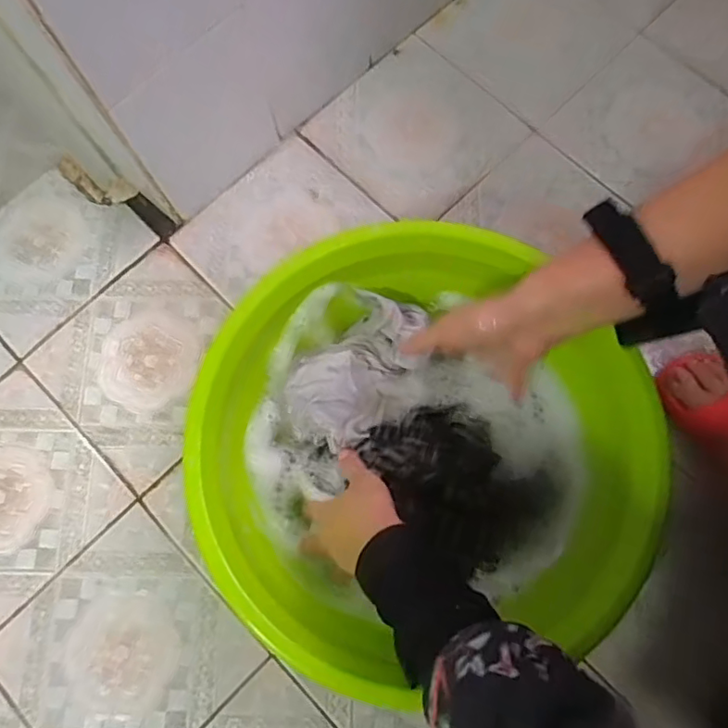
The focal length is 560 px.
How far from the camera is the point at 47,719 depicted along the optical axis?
52.3 centimetres

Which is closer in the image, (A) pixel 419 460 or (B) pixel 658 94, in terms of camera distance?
(A) pixel 419 460

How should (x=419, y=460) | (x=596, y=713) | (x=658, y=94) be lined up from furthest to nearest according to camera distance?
(x=658, y=94) > (x=419, y=460) > (x=596, y=713)

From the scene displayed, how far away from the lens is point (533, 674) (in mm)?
291

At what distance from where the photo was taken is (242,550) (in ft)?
1.418

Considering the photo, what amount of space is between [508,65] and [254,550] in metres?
0.652

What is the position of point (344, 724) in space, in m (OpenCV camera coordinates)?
(-0.018, 0.331, 0.515)

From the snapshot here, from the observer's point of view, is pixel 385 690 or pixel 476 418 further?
pixel 476 418

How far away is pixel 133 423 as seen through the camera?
1.920ft

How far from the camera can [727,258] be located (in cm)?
34.4

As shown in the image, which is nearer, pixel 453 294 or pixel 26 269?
pixel 453 294

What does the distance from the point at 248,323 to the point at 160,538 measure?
0.253 metres

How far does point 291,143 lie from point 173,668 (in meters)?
0.580

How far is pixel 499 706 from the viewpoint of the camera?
0.281 meters

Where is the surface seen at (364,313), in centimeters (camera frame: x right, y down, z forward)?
(0.0, -5.1, 57.2)

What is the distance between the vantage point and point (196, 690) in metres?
0.526

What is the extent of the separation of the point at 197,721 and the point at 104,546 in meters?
0.185

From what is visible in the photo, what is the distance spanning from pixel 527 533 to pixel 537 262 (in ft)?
0.780

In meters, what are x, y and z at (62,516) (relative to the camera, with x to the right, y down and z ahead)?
(-0.305, 0.154, 0.568)

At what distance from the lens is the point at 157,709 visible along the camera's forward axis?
521mm

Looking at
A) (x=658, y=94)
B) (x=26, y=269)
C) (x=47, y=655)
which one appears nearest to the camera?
(x=47, y=655)

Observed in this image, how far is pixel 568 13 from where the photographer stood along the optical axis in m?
0.734

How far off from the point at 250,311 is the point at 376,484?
0.176 m
